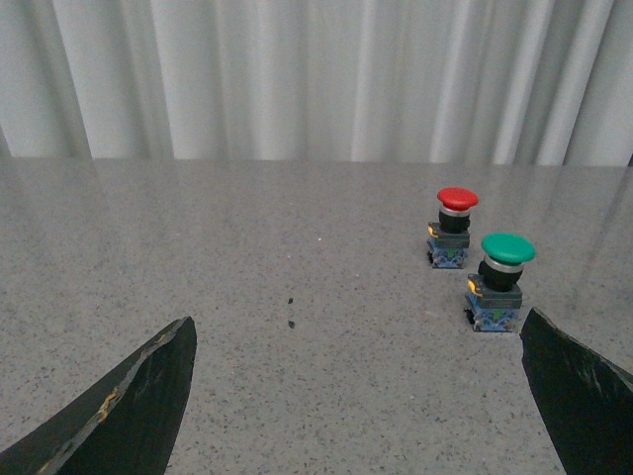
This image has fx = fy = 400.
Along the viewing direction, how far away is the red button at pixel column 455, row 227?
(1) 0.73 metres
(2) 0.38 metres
(2) 0.38 metres
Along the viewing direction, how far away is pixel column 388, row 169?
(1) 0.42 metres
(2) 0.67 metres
(2) 0.67 metres
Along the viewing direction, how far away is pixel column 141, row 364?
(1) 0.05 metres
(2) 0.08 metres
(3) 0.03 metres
(2) 0.08 metres
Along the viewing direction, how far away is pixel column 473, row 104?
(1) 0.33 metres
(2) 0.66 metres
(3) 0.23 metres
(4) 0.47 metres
(2) 0.66 metres
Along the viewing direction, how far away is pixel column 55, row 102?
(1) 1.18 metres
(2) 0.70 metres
(2) 0.70 metres
